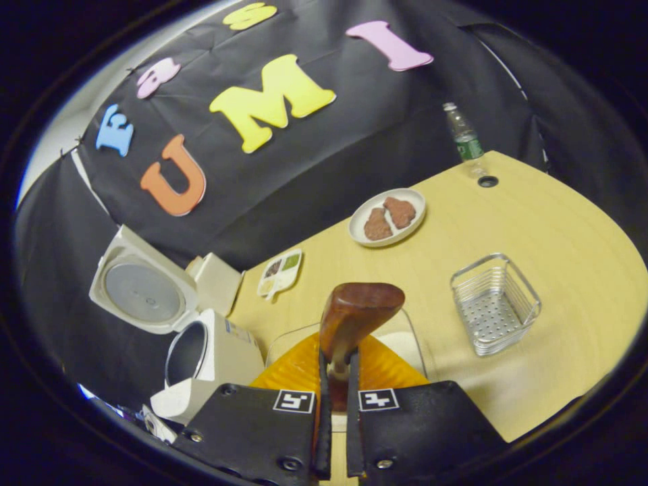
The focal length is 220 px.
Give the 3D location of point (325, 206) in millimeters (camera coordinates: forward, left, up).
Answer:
(729, -5, 140)

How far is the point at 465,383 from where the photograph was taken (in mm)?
165

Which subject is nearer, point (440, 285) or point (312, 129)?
point (440, 285)

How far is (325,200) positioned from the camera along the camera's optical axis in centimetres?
71.8

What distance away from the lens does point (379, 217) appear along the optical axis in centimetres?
55.2

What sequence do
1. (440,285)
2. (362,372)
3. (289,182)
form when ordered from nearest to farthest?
(362,372), (440,285), (289,182)

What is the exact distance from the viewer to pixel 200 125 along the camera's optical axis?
0.58 m

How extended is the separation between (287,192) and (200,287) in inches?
17.61

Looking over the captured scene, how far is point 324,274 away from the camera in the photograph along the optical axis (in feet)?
1.69

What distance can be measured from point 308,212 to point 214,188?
366 millimetres

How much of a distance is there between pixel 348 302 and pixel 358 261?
41.4 centimetres

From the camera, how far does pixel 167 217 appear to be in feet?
2.44

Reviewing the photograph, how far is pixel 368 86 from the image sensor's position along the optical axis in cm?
49.1

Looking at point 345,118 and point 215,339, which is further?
point 345,118

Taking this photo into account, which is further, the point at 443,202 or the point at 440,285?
the point at 443,202

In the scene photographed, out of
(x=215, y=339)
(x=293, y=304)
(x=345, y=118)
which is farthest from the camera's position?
(x=345, y=118)

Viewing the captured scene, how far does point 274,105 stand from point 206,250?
0.69 meters

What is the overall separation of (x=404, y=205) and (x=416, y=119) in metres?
0.35

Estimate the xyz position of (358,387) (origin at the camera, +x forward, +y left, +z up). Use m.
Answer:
(0.071, -0.014, -0.069)

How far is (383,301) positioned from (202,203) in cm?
84.4

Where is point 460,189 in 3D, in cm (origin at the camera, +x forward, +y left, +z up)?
(45.3, -34.2, 15.7)

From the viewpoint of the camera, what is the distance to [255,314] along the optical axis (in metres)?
0.54

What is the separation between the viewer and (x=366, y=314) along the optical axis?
7.4 cm
